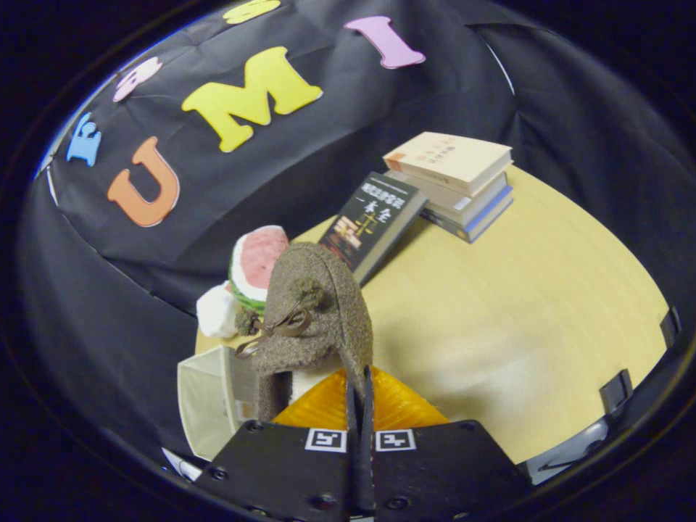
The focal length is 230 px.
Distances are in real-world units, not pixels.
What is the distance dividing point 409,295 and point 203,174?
70.6 cm

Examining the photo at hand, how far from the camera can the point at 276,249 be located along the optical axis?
551 mm

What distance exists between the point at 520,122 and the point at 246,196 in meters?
1.08

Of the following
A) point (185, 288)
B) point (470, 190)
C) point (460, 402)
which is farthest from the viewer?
point (185, 288)

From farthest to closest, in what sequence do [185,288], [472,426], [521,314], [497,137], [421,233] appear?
[185,288] → [497,137] → [421,233] → [521,314] → [472,426]

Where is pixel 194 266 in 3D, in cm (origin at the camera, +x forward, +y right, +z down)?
(77.0, -60.3, 2.1)

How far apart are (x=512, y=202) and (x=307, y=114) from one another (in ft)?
1.98

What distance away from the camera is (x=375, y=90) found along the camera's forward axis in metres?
0.50

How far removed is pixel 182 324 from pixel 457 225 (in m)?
1.17

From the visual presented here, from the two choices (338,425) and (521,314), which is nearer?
(338,425)

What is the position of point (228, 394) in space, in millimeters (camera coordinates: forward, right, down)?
(239, -172, 208)

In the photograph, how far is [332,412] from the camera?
0.09m

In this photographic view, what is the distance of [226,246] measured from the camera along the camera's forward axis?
753 millimetres

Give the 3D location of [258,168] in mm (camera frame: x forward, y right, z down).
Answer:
(614, -274, -316)

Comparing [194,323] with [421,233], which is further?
[194,323]

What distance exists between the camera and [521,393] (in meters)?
0.19

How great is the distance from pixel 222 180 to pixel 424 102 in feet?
2.26

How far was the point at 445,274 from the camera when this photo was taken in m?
0.40

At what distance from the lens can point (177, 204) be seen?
0.60m

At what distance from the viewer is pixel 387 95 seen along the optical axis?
1.695ft

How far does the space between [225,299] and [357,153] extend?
23.76 inches

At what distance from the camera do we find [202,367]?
1.081ft

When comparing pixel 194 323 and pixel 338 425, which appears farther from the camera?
pixel 194 323
